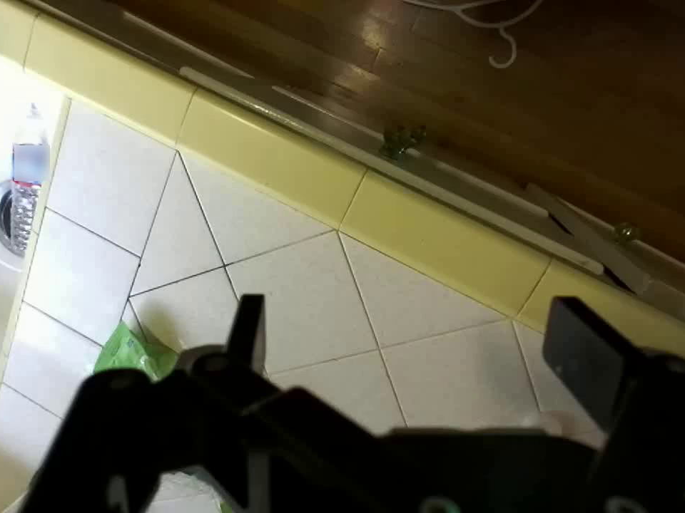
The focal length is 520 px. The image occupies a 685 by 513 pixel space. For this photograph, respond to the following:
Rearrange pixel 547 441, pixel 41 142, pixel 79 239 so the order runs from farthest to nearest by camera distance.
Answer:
pixel 41 142
pixel 79 239
pixel 547 441

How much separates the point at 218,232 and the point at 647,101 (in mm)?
1109

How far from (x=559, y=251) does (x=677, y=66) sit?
977mm

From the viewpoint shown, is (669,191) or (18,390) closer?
(18,390)

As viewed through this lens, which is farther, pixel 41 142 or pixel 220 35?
pixel 220 35

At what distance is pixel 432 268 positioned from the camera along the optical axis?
0.42 m

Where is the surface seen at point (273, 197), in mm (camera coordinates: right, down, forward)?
(-57, -49, 426)

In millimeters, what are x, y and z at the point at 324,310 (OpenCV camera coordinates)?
(-16, 46, 449)

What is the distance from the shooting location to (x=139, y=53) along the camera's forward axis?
17.04 inches

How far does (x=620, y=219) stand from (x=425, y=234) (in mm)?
1034

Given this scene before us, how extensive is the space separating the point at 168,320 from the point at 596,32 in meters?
1.12

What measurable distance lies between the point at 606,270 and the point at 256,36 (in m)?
1.05

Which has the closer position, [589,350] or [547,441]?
[547,441]

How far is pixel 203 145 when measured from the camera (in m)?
0.42

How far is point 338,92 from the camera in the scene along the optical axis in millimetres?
1288

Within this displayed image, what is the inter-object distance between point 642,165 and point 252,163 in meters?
1.10

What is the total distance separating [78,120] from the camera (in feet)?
1.46

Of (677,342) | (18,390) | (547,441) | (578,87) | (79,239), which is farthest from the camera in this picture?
(578,87)

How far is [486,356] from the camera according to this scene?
432mm

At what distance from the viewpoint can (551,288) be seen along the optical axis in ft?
1.33

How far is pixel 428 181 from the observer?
19.71 inches

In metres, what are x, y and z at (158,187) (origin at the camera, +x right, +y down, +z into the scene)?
(-0.161, -0.060, 0.447)

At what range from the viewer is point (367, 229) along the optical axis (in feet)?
1.37
